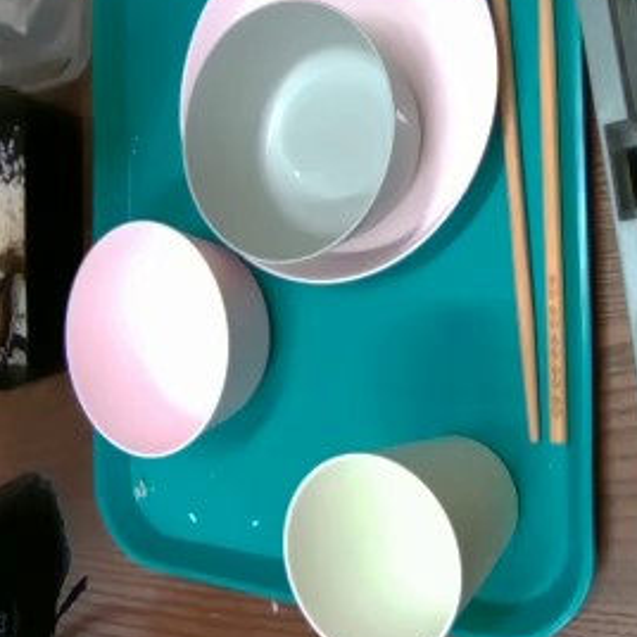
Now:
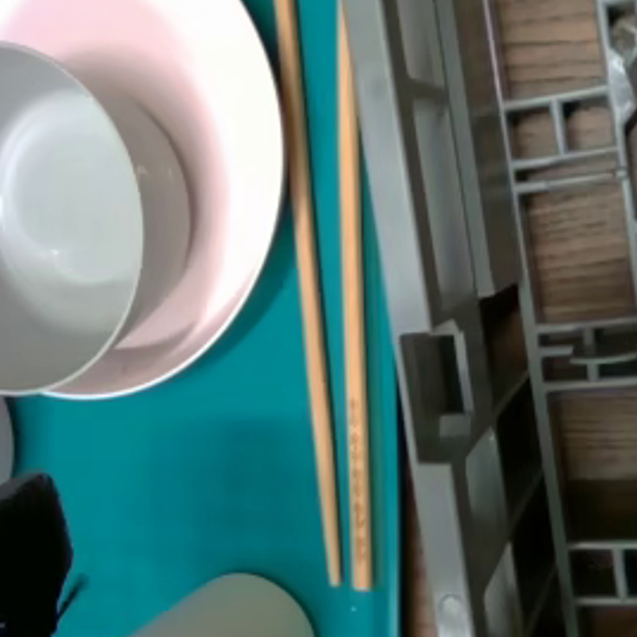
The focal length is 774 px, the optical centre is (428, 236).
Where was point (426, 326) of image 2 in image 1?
[625, 118]
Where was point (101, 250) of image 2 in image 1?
[347, 170]
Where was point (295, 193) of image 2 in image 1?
[505, 112]
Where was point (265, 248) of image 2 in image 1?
[482, 150]
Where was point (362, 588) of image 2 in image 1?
[558, 441]
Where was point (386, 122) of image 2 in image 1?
out of view
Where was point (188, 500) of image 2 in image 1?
[410, 377]
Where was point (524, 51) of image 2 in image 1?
out of view
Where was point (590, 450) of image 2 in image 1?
out of view
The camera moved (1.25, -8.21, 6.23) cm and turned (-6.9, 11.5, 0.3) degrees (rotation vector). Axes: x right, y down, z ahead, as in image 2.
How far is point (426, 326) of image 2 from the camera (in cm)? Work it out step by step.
In image 1: (625, 118)
Lens distortion: small
Without the rotation = (625, 118) rotated by (6.9, -11.5, -0.3) degrees = (467, 25)
Disparity in y = 25 - 326 = -301 px
Pixels from centre = 25 - 236 = -211 px
Depth = (focal length × move down - pixels from centre × move ahead) / disparity = (774 × (-8.21) - (-211) × 6.23) / (-301) = (-6354.54 - (-1314.53)) / (-301) = -5040.01 / (-301) = 16.7 cm
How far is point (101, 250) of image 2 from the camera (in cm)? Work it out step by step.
In image 1: (347, 170)
Lens distortion: small
Without the rotation = (347, 170) rotated by (6.9, -11.5, -0.3) degrees = (180, 70)
Disparity in y = 70 - 250 = -180 px
Pixels from centre = 70 - 236 = -166 px
Depth = (focal length × move down - pixels from centre × move ahead) / disparity = (774 × (-8.21) - (-166) × 6.23) / (-180) = (-6354.54 - (-1034.18)) / (-180) = -5320.36 / (-180) = 29.6 cm
